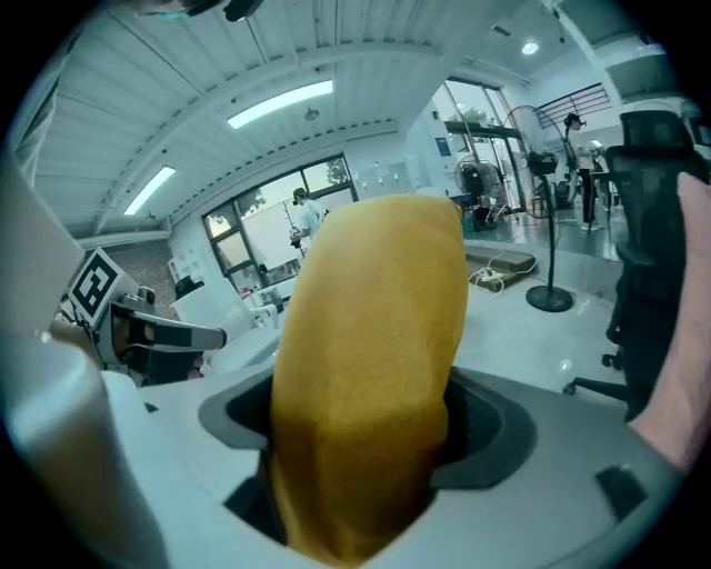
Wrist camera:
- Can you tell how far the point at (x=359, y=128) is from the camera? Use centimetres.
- approximately 274.2 cm
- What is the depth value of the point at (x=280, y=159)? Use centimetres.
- approximately 277.8 cm
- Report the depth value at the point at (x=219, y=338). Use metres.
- approximately 0.153 m
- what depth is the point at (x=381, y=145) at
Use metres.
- approximately 2.967 m
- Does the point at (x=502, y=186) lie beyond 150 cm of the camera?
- yes
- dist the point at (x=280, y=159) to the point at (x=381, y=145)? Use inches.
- approximately 83.9 in
